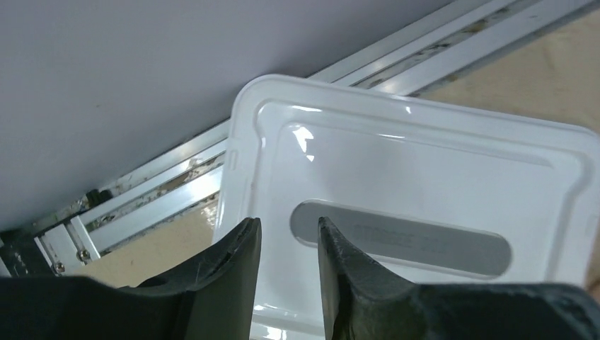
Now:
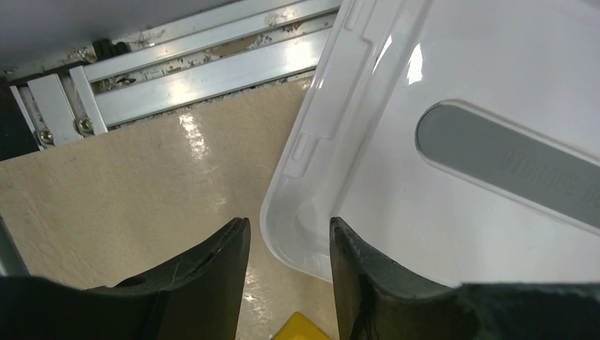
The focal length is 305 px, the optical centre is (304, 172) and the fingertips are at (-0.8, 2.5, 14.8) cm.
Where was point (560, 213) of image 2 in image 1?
[408, 261]
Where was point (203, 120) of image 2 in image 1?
[159, 237]
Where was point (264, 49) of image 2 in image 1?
[192, 182]
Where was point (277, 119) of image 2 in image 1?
[203, 230]
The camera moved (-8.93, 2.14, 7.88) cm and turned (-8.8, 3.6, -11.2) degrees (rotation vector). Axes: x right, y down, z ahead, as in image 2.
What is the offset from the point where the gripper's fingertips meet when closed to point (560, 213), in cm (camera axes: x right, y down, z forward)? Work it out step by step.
Match in image 1: (408, 261)
Lens distortion: small
Without the rotation = (408, 261) rotated by (8.8, -3.6, 11.2) degrees = (370, 227)
Shift in x = 370 - 560 = -190 px
Pixels from centre = 370 - 304 = 66 px
Depth = (focal length * move right - pixels from centre * move ahead) / shift = (305 * (-8.93) - 66 * 7.88) / (-190) = (-2723.65 - 520.08) / (-190) = -3243.73 / (-190) = 17.1 cm
Right of the camera = (x - centre x) * depth / focal length = (560 - 304) * 17.1 / 305 = 14.4 cm
Down from the camera = (y - centre y) * depth / focal length = (213 - 172) * 17.1 / 305 = 2.3 cm
Offset = (right, down, depth) - fingertips = (14.4, 2.3, 17.1) - (-0.8, 2.5, 14.8) = (15.2, -0.2, 2.3) cm
Would the fingertips close on that exact spot? no
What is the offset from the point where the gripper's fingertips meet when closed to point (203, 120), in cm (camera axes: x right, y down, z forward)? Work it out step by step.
Match in image 1: (159, 237)
Lens distortion: small
Without the rotation = (159, 237) rotated by (8.8, -3.6, 11.2) degrees = (131, 159)
Shift in x = 131 - 203 = -72 px
Pixels from centre = 131 - 304 = -173 px
Depth = (focal length * move right - pixels from centre * move ahead) / shift = (305 * (-8.93) - (-173) * 7.88) / (-72) = (-2723.65 - (-1363.24)) / (-72) = -1360.41 / (-72) = 18.9 cm
Right of the camera = (x - centre x) * depth / focal length = (203 - 304) * 18.9 / 305 = -6.3 cm
Down from the camera = (y - centre y) * depth / focal length = (120 - 172) * 18.9 / 305 = -3.2 cm
Offset = (right, down, depth) - fingertips = (-6.3, -3.2, 18.9) - (-0.8, 2.5, 14.8) = (-5.5, -5.7, 4.1) cm
Would the fingertips close on that exact spot? no
